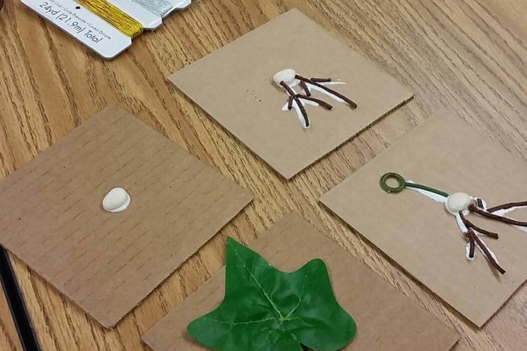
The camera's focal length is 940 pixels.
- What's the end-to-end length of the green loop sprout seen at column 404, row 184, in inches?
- 1.5 inches.
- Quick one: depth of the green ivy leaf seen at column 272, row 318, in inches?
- 18.5 inches.
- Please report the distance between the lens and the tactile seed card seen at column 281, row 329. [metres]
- 0.466 metres.
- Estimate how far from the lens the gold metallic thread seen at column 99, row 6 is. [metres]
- 0.589 metres.
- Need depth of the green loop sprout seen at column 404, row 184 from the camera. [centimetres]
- 52.3 centimetres.
